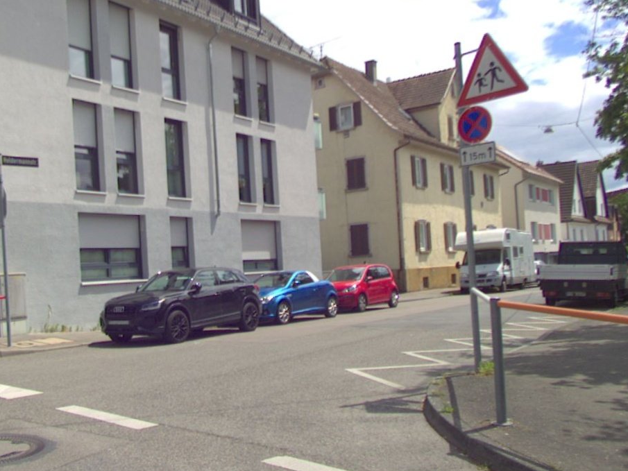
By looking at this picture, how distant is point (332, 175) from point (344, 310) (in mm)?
15706

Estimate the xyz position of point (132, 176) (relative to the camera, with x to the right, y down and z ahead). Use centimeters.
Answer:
(-502, -161, 1879)

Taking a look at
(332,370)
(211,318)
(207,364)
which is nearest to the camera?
(332,370)

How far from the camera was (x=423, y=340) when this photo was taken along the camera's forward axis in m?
12.9

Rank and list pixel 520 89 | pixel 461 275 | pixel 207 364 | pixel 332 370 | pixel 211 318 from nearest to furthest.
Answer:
pixel 520 89 → pixel 332 370 → pixel 207 364 → pixel 211 318 → pixel 461 275

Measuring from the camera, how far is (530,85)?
7.84 metres

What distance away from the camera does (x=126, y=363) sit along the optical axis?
1069cm

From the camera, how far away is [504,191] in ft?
180

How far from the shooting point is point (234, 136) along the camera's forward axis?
75.6 feet

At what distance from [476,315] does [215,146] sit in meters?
9.14

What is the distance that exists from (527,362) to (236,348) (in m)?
5.21

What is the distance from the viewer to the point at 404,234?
34.7 meters

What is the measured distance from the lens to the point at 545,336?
499 inches

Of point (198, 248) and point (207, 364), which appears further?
point (198, 248)

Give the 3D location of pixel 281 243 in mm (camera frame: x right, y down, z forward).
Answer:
(-1194, 266, 24906)

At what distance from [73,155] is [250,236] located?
26.5 feet

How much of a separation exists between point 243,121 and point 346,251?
14.0 m

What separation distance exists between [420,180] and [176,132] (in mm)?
19121

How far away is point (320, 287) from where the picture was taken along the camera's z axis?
1933 cm

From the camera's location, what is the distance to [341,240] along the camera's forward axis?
3613 cm

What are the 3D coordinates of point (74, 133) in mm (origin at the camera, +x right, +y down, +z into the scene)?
(-6065, -2558, 16994)

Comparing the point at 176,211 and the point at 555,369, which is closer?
the point at 555,369

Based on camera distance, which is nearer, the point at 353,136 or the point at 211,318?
the point at 211,318
